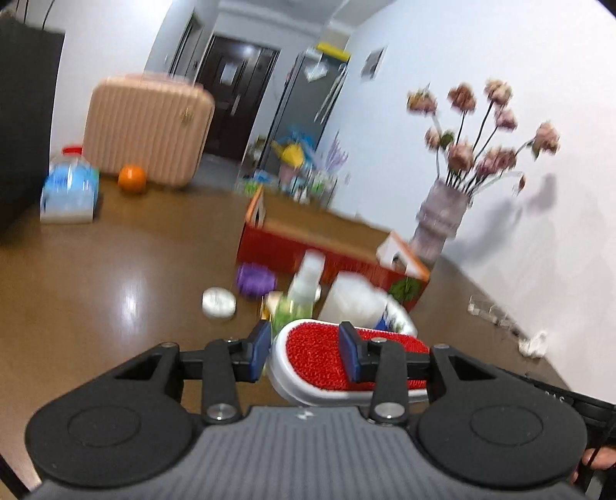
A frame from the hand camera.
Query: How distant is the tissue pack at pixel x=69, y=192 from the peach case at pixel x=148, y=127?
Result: 0.265 metres
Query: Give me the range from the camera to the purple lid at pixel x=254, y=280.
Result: 0.382 metres
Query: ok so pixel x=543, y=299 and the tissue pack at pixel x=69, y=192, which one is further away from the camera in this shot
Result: Pixel x=543, y=299
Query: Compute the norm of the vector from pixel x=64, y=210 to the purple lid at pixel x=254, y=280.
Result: 0.339 metres
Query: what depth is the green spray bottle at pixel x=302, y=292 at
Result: 0.246 metres
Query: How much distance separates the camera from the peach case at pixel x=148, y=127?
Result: 0.520 metres
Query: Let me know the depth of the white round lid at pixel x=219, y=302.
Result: 0.330 metres
